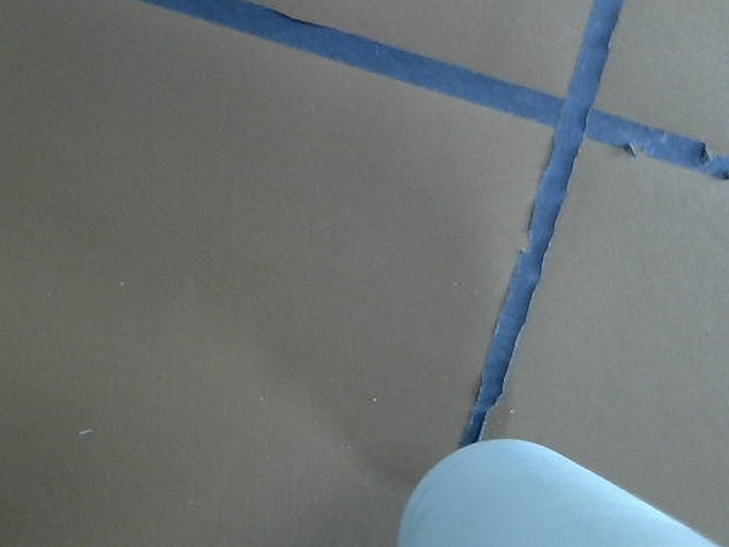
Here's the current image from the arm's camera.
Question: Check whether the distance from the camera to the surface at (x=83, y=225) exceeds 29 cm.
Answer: nope

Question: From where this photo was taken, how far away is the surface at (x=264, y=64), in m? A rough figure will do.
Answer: about 0.20 m

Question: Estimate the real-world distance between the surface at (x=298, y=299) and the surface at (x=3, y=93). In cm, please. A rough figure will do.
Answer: about 11 cm

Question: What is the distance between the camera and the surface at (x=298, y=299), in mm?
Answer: about 213 mm

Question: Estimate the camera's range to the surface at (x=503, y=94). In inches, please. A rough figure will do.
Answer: about 8 in

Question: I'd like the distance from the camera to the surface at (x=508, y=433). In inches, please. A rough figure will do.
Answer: about 9 in

